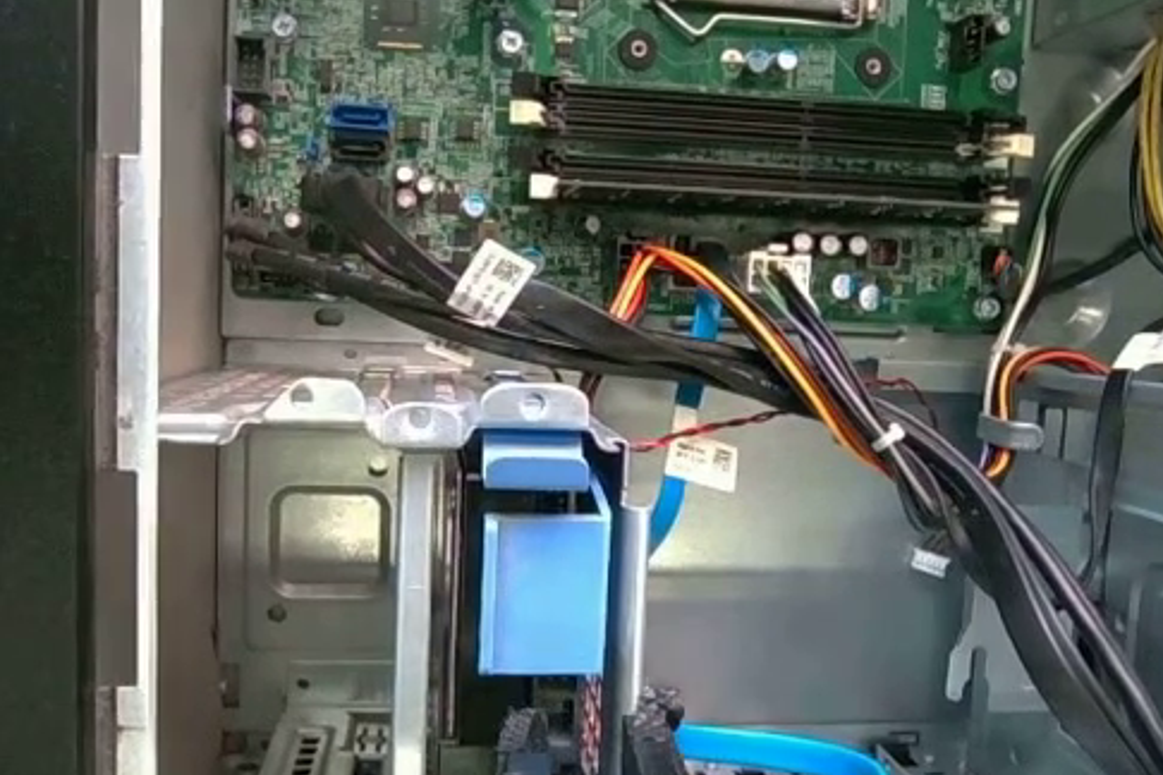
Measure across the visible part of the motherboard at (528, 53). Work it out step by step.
True span: about 24.3 cm
Edges: (230, 47), (1019, 65)
Span in the image = sqrt((1019 - 230)^2 + (65 - 47)^2) = 789 px
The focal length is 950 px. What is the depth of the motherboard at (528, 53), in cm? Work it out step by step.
Depth = focal length * true span / span in the image = 950 * 24.3 / 789 = 29.3 cm
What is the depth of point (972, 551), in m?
0.239
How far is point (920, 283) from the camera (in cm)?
30.3
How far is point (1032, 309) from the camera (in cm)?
29.8
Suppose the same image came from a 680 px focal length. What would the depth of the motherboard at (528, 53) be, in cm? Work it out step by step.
Depth = focal length * true span / span in the image = 680 * 24.3 / 789 = 20.9 cm
